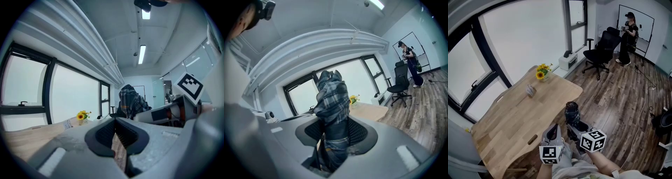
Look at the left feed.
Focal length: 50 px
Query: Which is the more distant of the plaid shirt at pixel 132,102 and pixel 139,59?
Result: pixel 139,59
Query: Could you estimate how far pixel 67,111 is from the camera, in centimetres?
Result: 88.4 centimetres
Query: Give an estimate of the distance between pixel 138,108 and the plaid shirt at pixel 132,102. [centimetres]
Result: 2.4 centimetres
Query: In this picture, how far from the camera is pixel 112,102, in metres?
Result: 2.773 metres
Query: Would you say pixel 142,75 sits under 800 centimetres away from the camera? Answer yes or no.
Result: yes
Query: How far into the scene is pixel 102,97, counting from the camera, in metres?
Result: 2.308 metres
